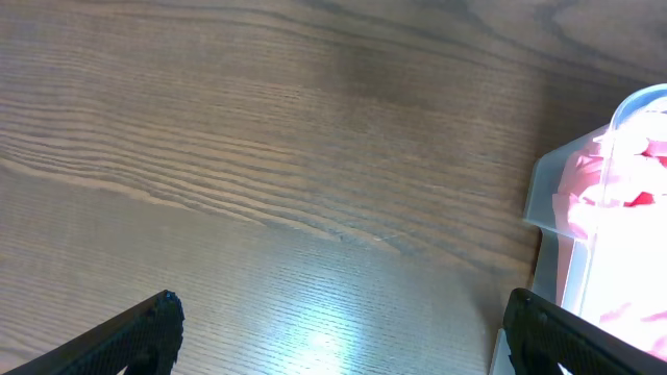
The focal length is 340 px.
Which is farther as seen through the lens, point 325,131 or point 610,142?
point 325,131

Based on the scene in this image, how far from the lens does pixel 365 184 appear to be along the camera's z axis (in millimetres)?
334

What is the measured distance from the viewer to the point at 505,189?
1.051 feet

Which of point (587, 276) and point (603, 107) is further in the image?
point (603, 107)

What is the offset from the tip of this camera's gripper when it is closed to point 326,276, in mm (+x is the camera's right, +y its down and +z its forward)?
(-7, 53, 238)

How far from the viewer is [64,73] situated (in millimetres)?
372

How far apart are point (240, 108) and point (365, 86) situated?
13.0 cm

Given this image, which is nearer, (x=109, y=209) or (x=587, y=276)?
(x=587, y=276)

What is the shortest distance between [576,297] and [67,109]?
0.49m

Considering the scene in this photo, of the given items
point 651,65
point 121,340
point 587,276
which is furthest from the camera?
point 651,65

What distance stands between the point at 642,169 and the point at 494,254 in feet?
0.46

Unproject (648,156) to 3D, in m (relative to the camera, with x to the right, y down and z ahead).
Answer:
(0.195, -0.020, 0.208)

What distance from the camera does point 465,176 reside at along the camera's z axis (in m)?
0.32

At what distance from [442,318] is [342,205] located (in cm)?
14.4

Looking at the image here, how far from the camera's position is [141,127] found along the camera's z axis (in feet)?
1.18

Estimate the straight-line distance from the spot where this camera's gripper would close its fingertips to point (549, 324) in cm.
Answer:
5.3

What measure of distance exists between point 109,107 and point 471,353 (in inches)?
17.67

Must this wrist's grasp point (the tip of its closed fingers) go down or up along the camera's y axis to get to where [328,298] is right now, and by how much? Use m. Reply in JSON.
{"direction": "down", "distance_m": 0.075}

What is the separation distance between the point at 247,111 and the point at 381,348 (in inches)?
10.67

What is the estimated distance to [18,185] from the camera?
1.219 feet

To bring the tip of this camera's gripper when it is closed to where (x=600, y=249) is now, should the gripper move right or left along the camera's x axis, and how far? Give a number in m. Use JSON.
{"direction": "right", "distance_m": 0.158}

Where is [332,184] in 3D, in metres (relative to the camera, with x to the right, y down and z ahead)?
(-0.002, -0.003, 0.337)

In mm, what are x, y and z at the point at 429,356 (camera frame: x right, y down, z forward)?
(90, 161, 321)

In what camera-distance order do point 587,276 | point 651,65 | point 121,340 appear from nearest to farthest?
point 121,340, point 587,276, point 651,65

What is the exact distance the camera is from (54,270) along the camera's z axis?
363 millimetres

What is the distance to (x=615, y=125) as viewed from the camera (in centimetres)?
19.1

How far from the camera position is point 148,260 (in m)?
0.35
